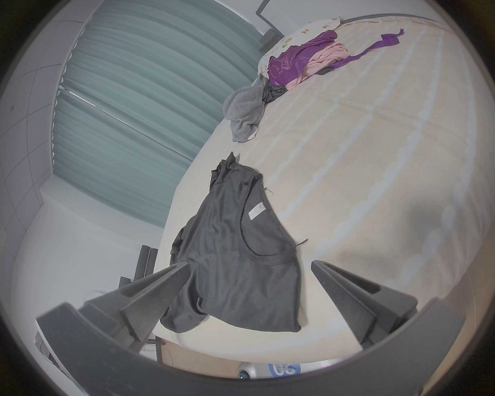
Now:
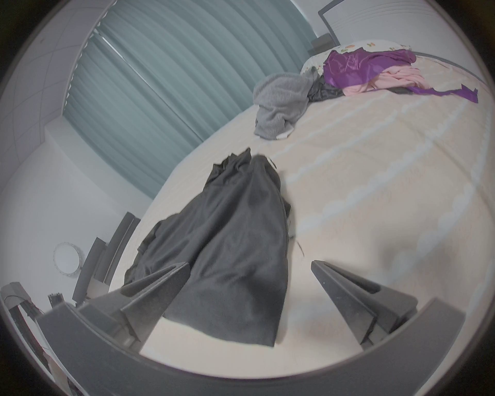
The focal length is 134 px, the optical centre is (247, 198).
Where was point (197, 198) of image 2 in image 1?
[206, 198]
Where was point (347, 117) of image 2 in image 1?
[288, 109]
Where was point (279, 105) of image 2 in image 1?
[243, 116]
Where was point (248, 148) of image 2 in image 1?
[231, 152]
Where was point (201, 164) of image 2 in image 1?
[200, 177]
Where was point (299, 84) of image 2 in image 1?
[254, 94]
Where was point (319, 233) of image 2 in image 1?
[277, 180]
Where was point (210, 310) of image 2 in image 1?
[234, 245]
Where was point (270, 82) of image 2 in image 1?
[232, 99]
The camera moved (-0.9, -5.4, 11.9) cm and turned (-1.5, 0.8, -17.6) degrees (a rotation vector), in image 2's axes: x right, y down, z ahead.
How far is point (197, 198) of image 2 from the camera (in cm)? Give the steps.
Match in image 1: (206, 198)
Lens distortion: small
Corrected for the turn = (206, 198) rotated by (1.5, -0.8, 17.6) degrees = (206, 182)
Disparity in y = 182 - 198 = -16 px
Pixels from centre = 182 - 198 = -16 px
Depth = (focal length × move down - pixels from centre × move ahead) / disparity = (134 × (-5.4) - (-16) × 11.9) / (-16) = (-723.6 - (-190.4)) / (-16) = -533.2 / (-16) = 33.3 cm
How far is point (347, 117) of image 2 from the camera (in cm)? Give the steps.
Match in image 1: (288, 109)
Lens distortion: too large to triangulate
Estimated depth ≈ 18.4 cm
